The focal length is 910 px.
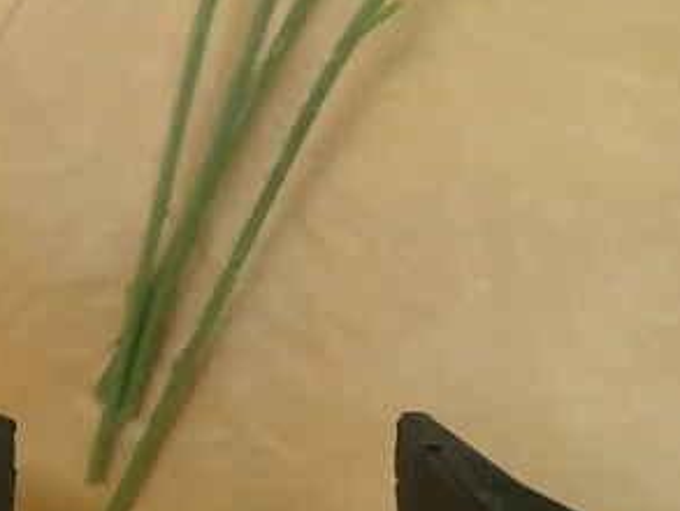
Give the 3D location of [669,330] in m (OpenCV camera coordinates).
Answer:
(0.093, 0.022, 0.271)

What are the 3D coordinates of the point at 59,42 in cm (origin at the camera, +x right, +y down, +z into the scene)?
(-9.4, -7.1, 30.1)

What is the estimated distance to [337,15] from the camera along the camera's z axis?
0.290m

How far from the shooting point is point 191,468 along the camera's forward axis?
0.282 m

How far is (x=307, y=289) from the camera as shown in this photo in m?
0.283

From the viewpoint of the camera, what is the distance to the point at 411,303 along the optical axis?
27.9 centimetres

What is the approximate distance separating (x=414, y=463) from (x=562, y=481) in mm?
153

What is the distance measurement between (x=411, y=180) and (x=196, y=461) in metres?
0.110

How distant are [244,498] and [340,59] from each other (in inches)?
5.47

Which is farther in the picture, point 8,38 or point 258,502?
point 8,38

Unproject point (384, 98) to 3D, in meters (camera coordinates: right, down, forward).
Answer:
(0.013, -0.048, 0.286)

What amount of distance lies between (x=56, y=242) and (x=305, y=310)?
86 millimetres

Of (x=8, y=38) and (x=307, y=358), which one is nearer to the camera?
(x=307, y=358)

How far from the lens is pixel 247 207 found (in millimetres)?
288

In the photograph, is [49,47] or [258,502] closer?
[258,502]

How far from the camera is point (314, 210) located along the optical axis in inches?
11.23

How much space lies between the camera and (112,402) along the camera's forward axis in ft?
0.939

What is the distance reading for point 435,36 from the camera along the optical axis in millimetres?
287

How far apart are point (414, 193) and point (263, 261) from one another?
0.166 ft

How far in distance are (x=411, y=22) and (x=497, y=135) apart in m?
0.044

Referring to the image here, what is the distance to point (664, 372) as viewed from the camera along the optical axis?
0.885 ft
